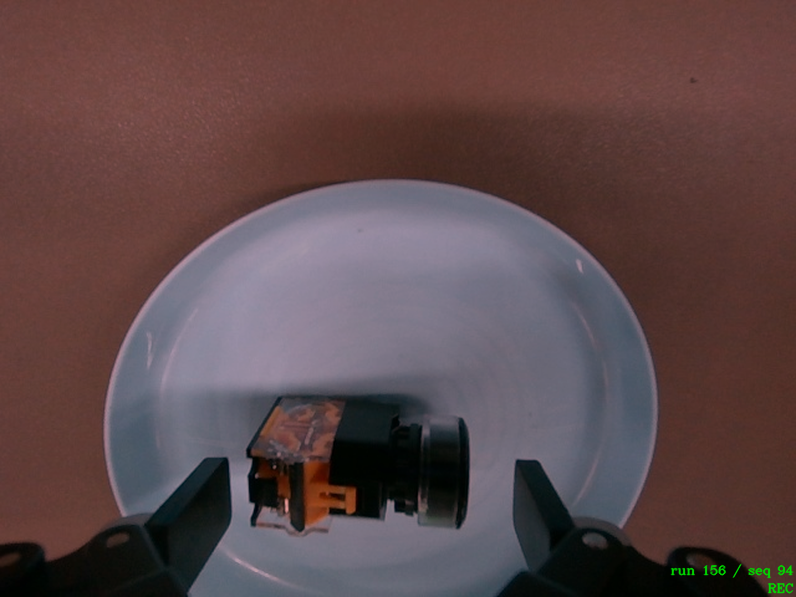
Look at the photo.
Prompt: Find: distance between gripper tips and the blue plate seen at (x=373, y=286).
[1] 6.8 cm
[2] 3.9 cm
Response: [1]

